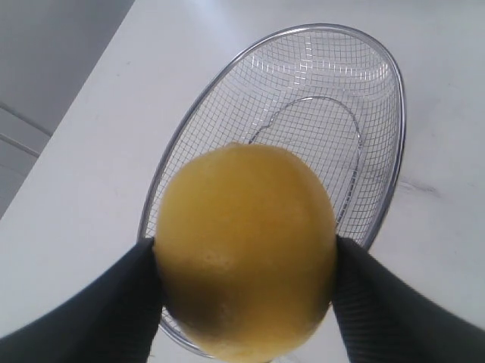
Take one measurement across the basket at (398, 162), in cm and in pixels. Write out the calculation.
Real span ≈ 21.6 cm
Edges: (176, 128), (404, 139)
Span in the image = √((404 − 176)² + (139 − 128)²) = 228 px
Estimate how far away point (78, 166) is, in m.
0.554
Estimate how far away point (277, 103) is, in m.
0.418
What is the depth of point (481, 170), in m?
0.308
